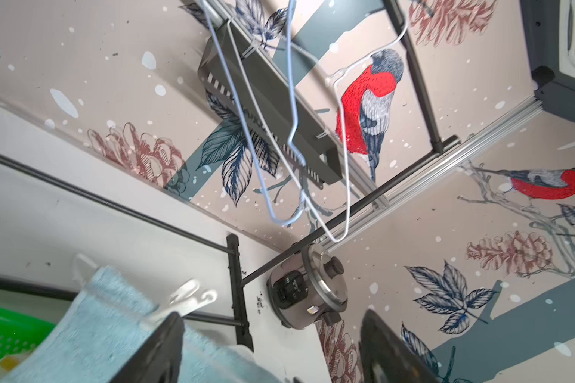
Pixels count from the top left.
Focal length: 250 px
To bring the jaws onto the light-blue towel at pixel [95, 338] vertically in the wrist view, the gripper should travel 12.8 cm down.
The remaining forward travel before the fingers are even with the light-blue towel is 7.5 cm.
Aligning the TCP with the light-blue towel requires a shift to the left.
